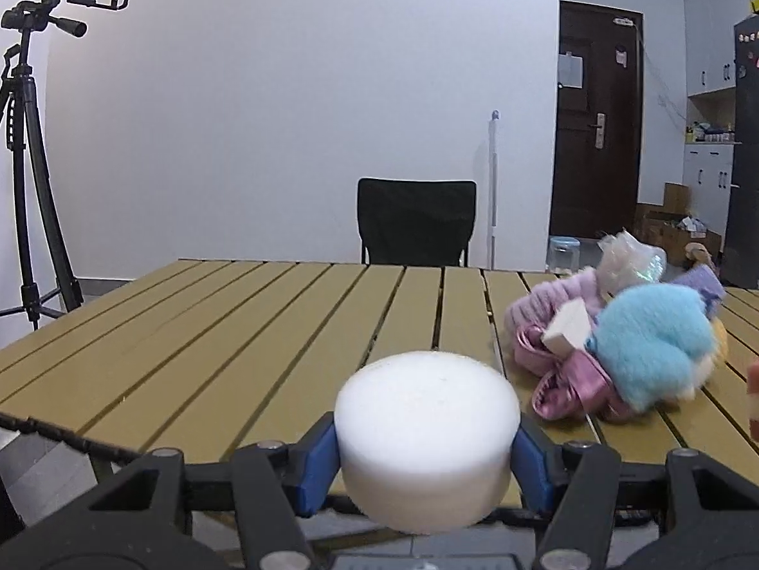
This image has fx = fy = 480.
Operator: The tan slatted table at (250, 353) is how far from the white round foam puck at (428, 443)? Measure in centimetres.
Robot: 34.4 cm.
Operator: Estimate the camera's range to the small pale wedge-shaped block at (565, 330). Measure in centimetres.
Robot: 33.4 cm.
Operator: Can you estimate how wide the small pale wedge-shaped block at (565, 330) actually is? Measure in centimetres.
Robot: 3.0 cm.
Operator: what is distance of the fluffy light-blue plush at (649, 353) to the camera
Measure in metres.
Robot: 0.295 m.
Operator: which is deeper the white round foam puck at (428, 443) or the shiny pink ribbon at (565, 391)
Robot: The shiny pink ribbon.
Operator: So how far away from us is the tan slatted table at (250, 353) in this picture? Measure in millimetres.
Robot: 422 mm.
